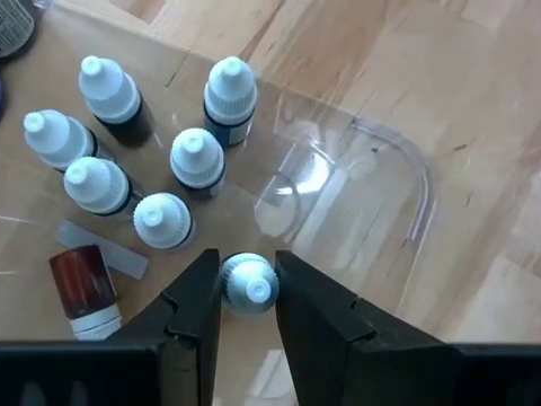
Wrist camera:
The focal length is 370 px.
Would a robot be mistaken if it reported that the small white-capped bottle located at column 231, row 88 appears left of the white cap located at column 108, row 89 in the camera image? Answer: yes
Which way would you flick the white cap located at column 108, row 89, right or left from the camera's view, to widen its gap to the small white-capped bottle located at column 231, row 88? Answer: left
